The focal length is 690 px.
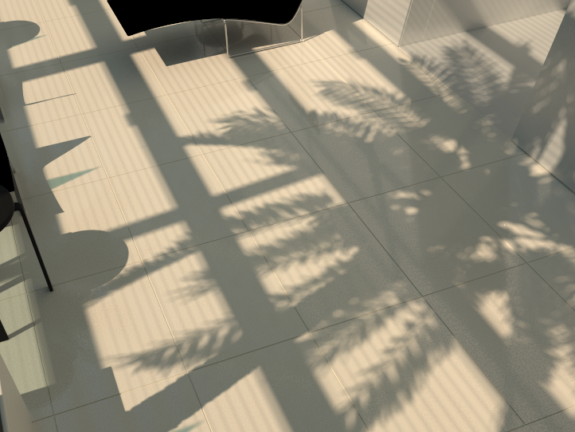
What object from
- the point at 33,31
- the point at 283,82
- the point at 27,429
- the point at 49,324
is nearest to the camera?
the point at 27,429

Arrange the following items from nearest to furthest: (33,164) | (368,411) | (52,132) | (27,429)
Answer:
(27,429) → (368,411) → (33,164) → (52,132)

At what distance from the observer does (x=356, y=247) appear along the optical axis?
16.6 ft

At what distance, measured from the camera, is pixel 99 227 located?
5310mm

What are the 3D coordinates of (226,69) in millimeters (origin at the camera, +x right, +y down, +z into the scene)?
(-615, -1439, 7275)

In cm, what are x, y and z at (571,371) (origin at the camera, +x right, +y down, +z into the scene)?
(170, 92, 409)

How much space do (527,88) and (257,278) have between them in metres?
3.51

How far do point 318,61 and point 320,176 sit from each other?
6.55ft

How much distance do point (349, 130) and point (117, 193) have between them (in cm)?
209

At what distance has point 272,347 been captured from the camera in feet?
14.1

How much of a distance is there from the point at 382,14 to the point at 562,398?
4.98 meters

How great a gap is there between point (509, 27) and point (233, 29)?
2942mm

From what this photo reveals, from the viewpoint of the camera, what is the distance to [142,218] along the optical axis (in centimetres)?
538

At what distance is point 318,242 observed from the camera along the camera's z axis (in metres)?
5.10

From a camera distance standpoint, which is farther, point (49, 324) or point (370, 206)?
point (370, 206)

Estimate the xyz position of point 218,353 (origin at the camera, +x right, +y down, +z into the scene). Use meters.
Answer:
(-0.43, 0.86, 4.27)

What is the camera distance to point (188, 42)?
25.6 feet

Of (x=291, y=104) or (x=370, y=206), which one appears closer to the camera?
(x=370, y=206)

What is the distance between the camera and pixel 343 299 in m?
4.63

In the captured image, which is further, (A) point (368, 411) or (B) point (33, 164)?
(B) point (33, 164)

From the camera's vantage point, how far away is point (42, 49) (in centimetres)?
778

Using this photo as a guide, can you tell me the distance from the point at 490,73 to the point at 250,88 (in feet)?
7.58

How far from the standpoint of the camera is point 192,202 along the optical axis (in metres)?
5.53
